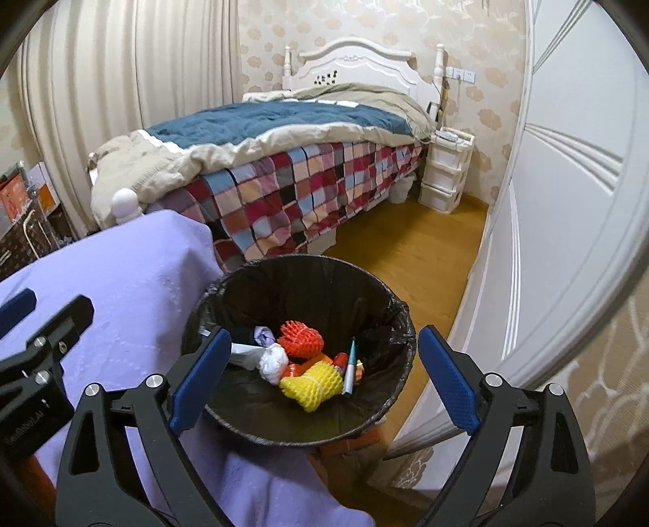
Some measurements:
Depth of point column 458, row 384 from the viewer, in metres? 0.07
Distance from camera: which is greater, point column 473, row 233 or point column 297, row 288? point column 473, row 233
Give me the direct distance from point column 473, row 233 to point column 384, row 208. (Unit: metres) 0.63
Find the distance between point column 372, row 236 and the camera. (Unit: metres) 1.38
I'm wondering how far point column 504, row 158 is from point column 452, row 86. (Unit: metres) 0.66
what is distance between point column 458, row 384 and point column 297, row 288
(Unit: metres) 0.32
